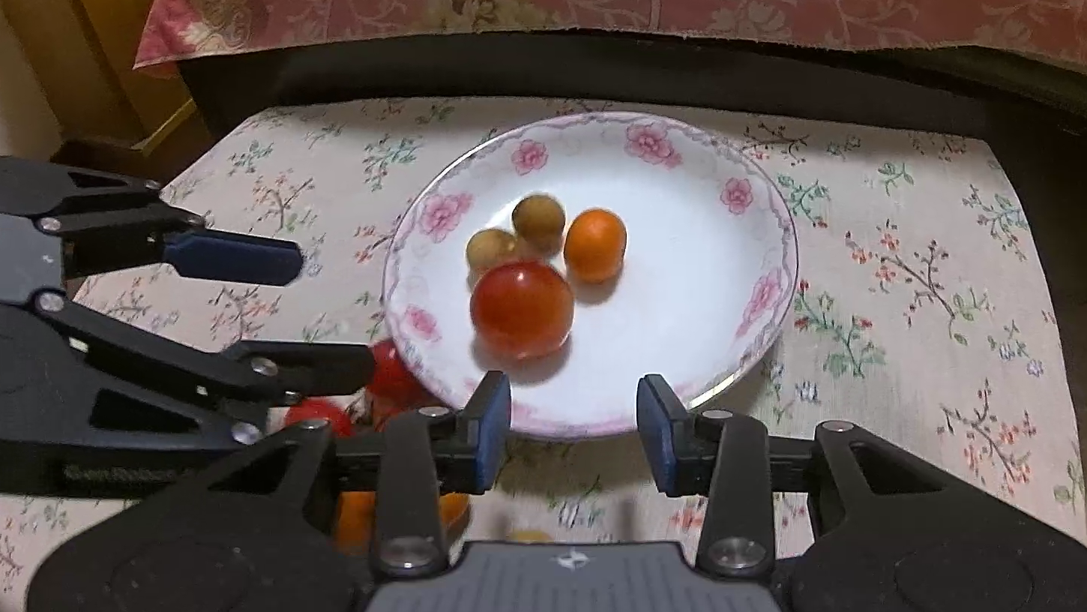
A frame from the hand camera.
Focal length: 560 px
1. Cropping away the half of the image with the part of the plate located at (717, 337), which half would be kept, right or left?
left
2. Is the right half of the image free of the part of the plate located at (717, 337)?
no
